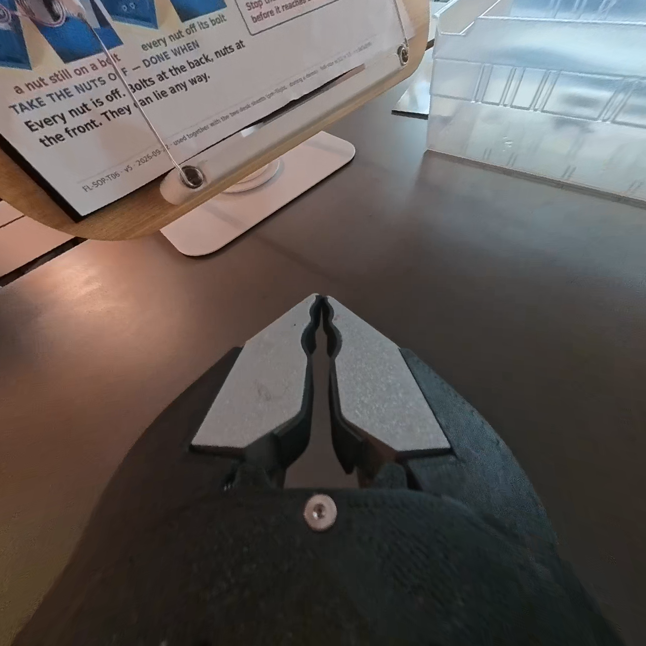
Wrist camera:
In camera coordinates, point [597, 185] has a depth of 0.233 metres.
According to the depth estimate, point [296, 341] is 0.099 metres from the camera.
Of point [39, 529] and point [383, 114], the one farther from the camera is point [383, 114].
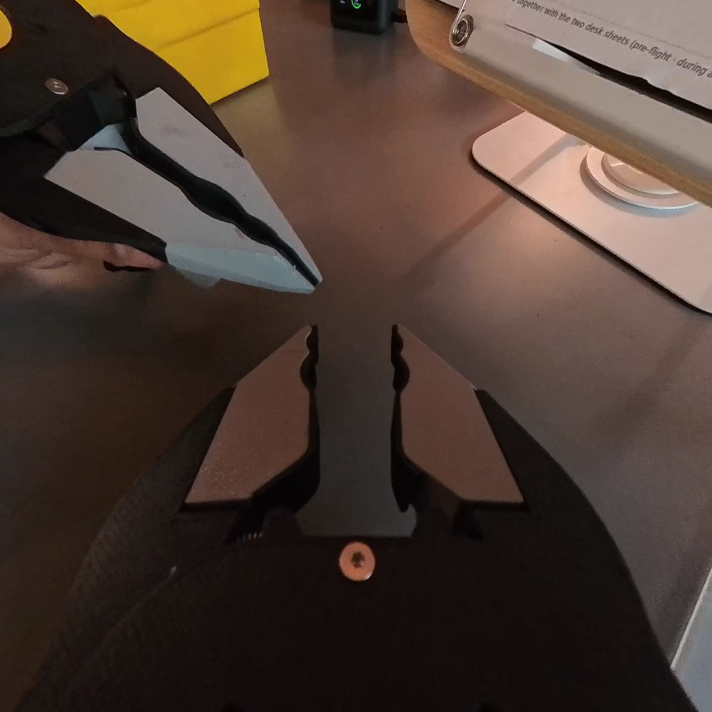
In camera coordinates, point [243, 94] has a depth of 0.314 metres.
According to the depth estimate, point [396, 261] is 0.211 metres from the camera.
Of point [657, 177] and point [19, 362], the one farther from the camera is point [19, 362].
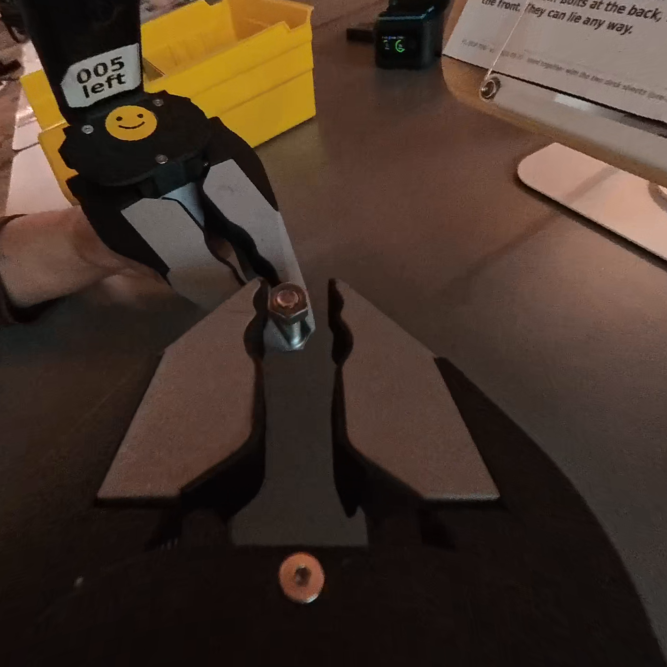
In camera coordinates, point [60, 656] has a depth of 0.042 metres.
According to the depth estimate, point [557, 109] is 0.204 metres from the camera.
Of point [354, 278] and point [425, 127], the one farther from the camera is point [425, 127].
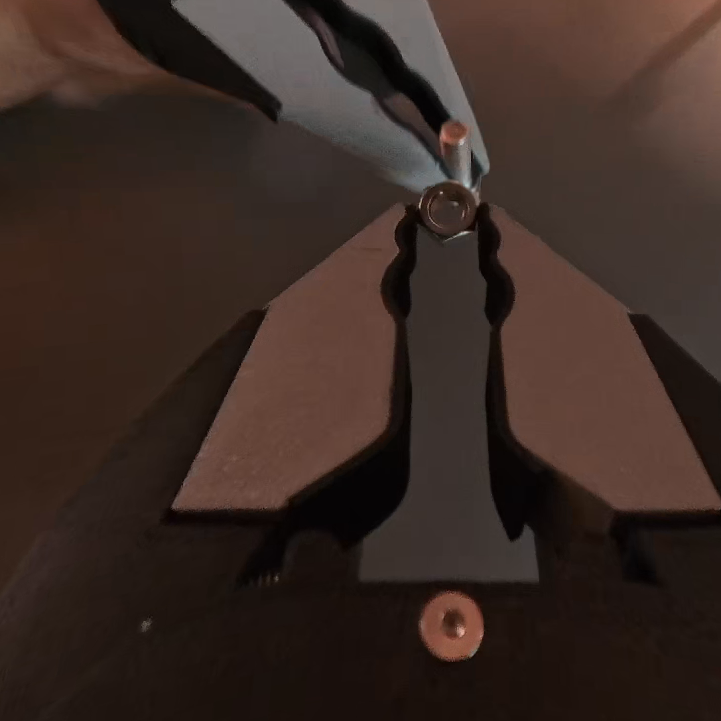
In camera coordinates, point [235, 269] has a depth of 0.246 metres.
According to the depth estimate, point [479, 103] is 0.233 metres from the camera.
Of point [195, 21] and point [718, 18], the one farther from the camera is point [718, 18].
